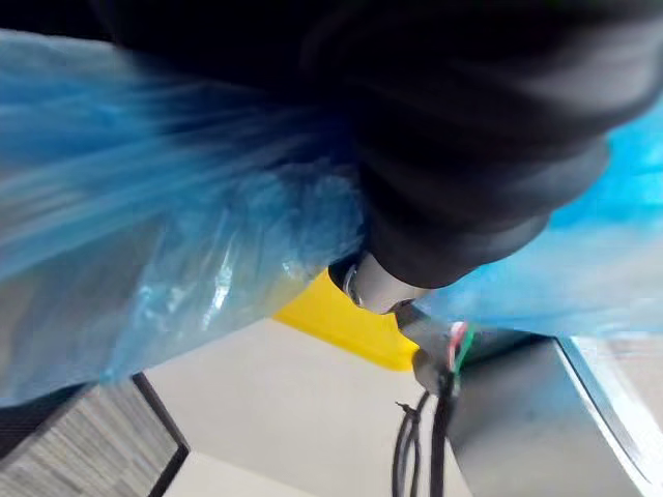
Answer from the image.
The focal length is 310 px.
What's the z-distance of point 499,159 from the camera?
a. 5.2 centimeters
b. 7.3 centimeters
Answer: a. 5.2 centimeters
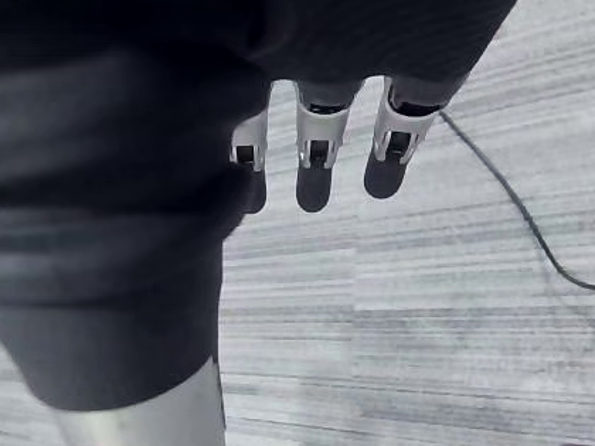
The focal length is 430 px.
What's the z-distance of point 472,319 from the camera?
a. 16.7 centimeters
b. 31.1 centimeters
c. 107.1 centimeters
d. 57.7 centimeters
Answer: d. 57.7 centimeters
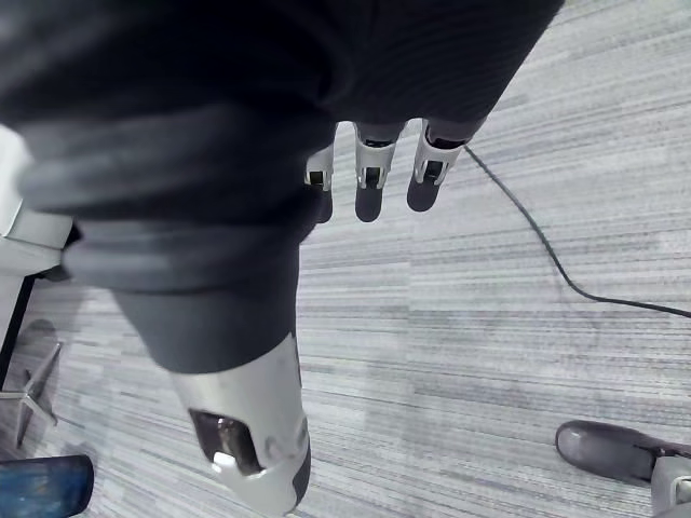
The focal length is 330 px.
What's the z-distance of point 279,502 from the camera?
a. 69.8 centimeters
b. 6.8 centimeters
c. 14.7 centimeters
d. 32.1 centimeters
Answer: b. 6.8 centimeters
